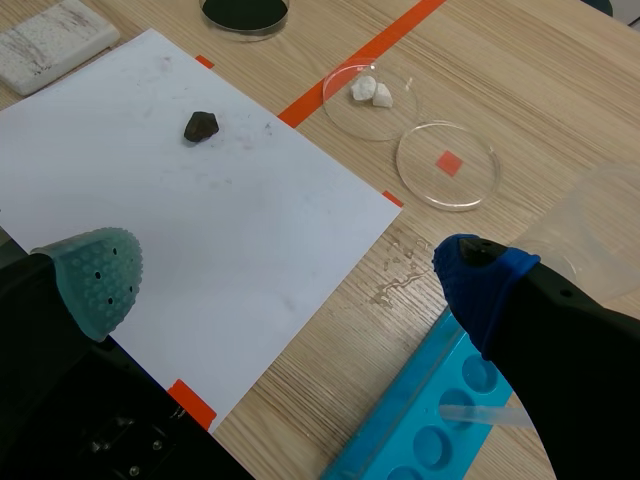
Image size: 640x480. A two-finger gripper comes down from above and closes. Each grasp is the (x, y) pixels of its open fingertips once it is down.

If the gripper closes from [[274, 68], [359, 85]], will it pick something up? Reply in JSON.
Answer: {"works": false, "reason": "finger_hits_object"}

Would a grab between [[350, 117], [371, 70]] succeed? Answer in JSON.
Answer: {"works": true}

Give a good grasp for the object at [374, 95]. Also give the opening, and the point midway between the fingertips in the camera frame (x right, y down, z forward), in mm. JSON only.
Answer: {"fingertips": [[325, 90], [414, 101]], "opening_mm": 84, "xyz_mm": [41, -132, 364]}

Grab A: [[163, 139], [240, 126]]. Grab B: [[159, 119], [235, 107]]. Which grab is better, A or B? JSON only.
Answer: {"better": "A", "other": "slips"}

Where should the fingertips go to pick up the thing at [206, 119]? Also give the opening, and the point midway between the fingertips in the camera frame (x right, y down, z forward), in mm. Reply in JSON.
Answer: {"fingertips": [[189, 112], [212, 147]], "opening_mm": 42, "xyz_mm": [-106, -91, 328]}

